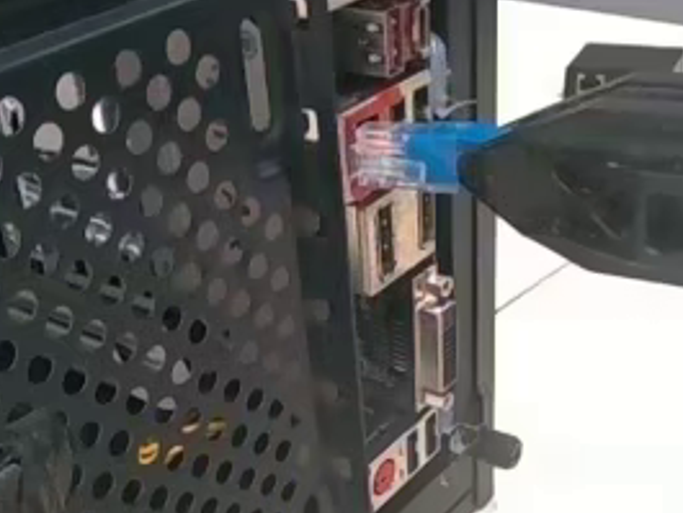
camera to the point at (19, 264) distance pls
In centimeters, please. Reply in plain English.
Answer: The point at (19, 264) sits 14.1 centimeters from the camera.
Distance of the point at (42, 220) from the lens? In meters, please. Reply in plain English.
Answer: The range from the camera to the point at (42, 220) is 0.142 meters.
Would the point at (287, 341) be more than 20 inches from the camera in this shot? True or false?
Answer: false
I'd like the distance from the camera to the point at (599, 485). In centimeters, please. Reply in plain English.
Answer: Measured from the camera, the point at (599, 485) is 29.0 centimeters away.
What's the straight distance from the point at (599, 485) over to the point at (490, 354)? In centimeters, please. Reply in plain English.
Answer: A string stretched from the point at (599, 485) to the point at (490, 354) would measure 5.9 centimeters.
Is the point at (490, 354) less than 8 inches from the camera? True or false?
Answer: false
